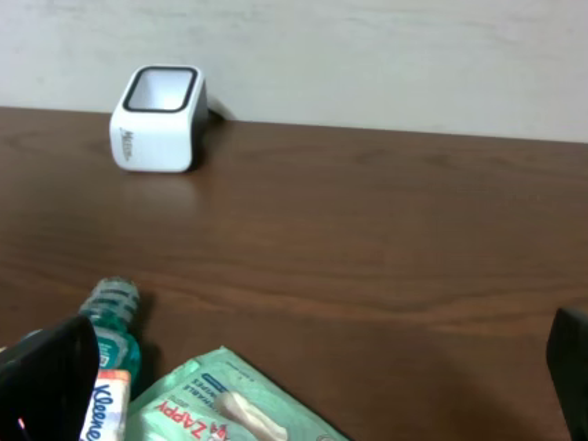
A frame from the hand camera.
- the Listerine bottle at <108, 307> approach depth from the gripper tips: 15 cm
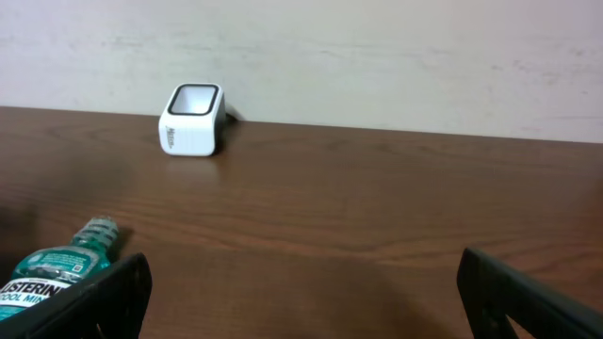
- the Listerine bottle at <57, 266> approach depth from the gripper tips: 11 cm
